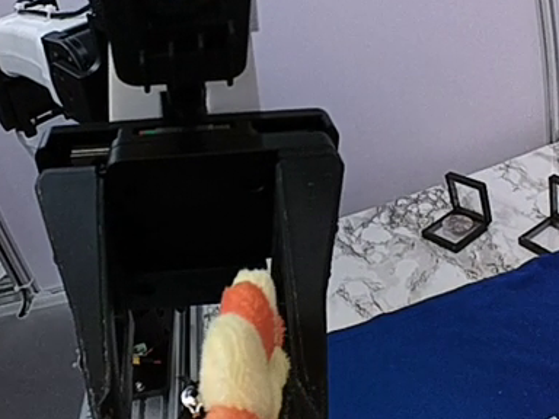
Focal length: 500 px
If I crop a thin strip at a time from the right side, which of the plush toy @ (243,364) or the clothing @ (545,378) stays in the picture longer?
the plush toy
Tapping the plush toy @ (243,364) on its right side as the camera sees it: will that move the plush toy @ (243,364) away from the clothing @ (545,378)?
yes
